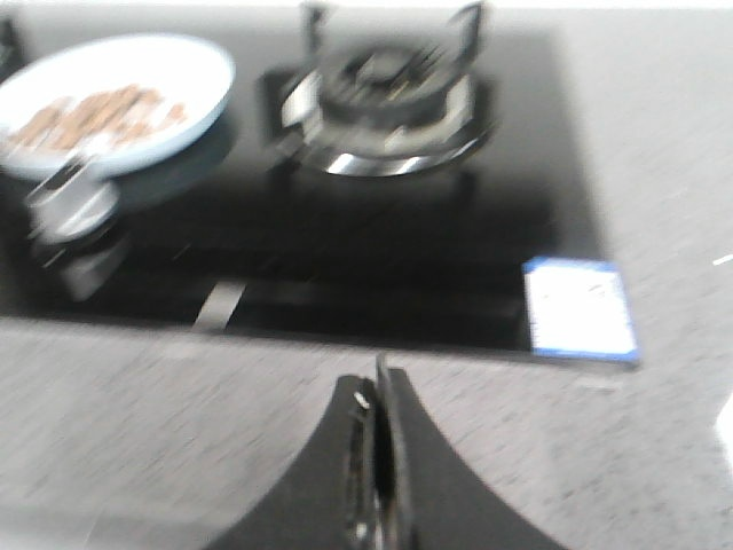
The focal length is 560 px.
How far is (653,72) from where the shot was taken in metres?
0.522

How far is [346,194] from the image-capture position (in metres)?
0.382

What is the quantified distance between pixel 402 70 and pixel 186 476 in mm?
334

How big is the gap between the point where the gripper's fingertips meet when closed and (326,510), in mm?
48

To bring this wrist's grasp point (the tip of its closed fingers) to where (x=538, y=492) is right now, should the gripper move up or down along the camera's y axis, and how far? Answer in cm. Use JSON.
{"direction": "down", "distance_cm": 6.1}

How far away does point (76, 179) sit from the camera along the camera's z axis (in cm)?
33.6

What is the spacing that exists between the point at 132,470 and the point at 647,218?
325 mm

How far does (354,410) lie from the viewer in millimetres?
95

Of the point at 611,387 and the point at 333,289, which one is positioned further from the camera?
the point at 333,289

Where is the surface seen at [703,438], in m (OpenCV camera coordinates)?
(0.148, 0.077, 0.247)

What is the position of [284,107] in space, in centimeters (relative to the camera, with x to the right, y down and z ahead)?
(-6.5, -12.9, 47.2)

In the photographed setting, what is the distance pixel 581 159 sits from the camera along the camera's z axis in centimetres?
40.7

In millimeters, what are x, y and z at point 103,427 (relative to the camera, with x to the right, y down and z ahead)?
(-118, 75, 258)

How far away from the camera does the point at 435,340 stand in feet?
0.934

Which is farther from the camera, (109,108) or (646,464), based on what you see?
(109,108)

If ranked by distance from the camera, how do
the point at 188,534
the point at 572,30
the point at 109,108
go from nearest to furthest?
the point at 188,534
the point at 109,108
the point at 572,30

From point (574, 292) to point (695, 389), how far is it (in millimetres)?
71

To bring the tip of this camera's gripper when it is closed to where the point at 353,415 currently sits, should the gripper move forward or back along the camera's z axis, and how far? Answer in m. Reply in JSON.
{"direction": "back", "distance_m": 0.023}

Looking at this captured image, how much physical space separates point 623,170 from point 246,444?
12.49 inches

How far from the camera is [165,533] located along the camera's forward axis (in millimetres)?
222

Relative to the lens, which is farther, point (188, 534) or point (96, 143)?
point (96, 143)

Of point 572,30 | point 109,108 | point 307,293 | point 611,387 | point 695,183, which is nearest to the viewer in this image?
point 611,387

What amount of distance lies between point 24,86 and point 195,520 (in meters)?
0.417

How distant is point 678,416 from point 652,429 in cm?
1.5

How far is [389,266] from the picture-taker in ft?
1.070

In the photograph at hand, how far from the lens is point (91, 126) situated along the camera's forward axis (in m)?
0.455

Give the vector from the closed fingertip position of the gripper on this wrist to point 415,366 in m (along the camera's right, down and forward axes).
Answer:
(0.023, 0.020, 0.161)
